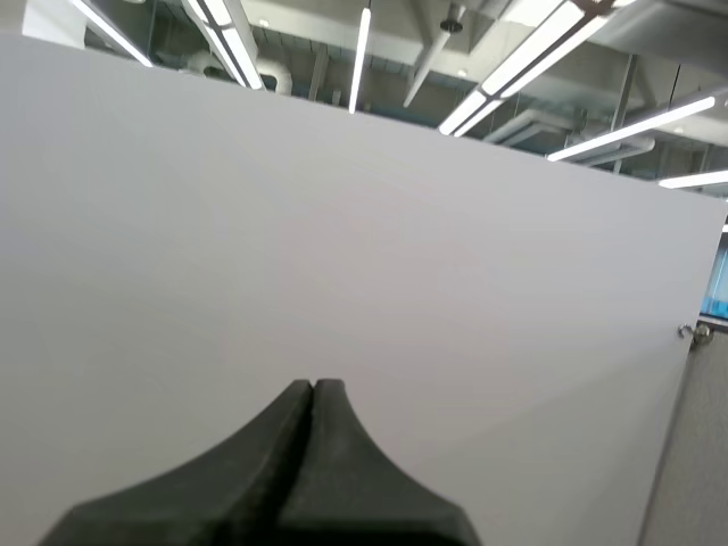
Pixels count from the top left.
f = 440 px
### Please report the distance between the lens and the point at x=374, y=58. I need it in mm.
The point at x=374, y=58 sits about 4188 mm away.

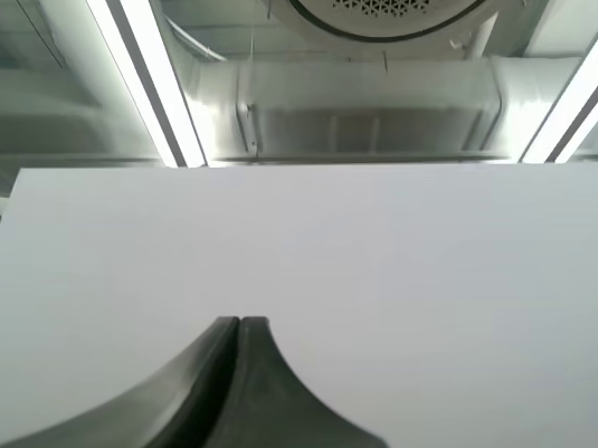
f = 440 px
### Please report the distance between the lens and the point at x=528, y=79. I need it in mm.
The point at x=528, y=79 sits about 1737 mm away.

